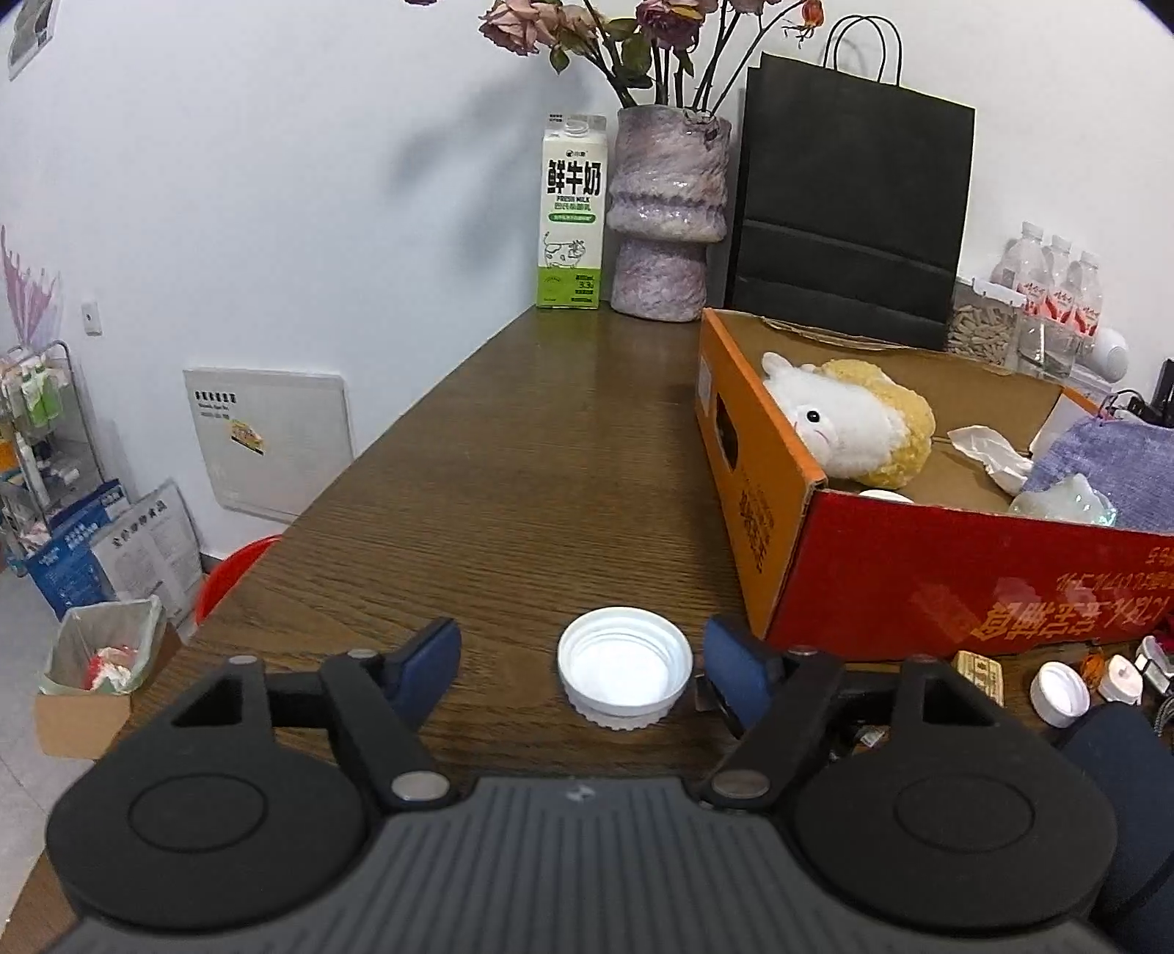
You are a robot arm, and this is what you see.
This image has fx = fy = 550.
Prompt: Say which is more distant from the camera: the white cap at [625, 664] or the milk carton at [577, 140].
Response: The milk carton

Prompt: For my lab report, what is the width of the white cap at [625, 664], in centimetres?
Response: 4.0cm

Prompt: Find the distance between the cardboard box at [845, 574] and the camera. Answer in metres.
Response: 0.153m

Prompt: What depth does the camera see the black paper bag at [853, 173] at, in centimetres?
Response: 45.7cm

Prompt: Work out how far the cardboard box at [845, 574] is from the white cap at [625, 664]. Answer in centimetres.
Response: 7.3cm

